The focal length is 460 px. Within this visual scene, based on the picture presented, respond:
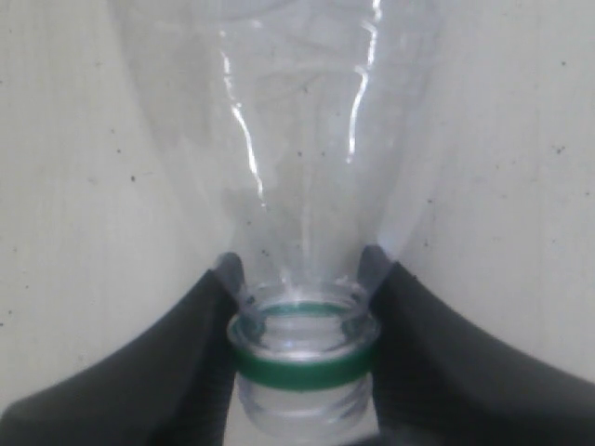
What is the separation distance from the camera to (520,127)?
119 millimetres

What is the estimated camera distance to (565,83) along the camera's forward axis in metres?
0.115

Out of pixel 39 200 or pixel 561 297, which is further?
pixel 39 200

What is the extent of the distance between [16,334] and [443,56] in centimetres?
17.8

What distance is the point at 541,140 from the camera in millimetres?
118

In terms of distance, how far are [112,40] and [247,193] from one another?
0.221 feet

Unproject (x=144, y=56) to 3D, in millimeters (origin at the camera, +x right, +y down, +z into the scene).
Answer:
(-43, -42, 131)

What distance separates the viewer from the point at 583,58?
0.114m

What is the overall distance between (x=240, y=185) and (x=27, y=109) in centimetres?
8.9

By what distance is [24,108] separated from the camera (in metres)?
0.162

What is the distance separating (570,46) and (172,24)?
0.105 meters

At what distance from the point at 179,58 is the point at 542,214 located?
0.106m

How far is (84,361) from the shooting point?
16.6 centimetres

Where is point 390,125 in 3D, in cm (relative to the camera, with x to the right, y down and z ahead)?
(2.5, -2.0, 12.0)

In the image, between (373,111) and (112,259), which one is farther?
(112,259)

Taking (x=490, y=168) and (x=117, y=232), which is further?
(x=117, y=232)

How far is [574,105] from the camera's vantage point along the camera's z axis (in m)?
0.115

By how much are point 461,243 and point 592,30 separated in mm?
61

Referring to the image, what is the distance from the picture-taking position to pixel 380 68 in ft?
0.389

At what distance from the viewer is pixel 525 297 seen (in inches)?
4.86

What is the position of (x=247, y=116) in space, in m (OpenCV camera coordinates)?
(-0.013, -0.024, 0.125)
